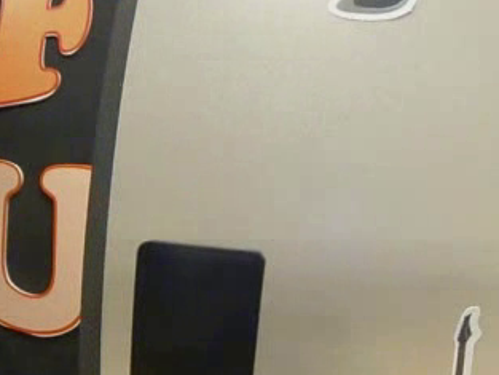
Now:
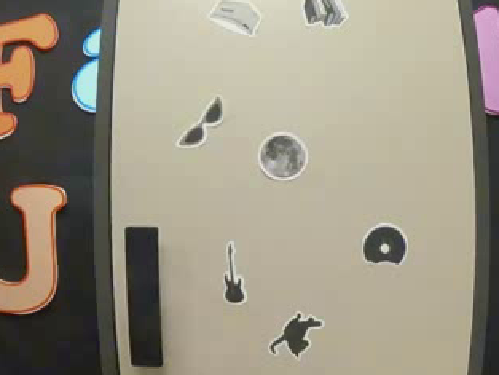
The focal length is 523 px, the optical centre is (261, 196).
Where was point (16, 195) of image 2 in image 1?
[48, 177]
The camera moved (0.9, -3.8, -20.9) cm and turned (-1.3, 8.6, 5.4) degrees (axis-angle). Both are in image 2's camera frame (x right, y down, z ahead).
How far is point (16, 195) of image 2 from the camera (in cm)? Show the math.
In image 1: (48, 177)
Lens distortion: too large to triangulate
Depth by eye ≈ 90.4 cm
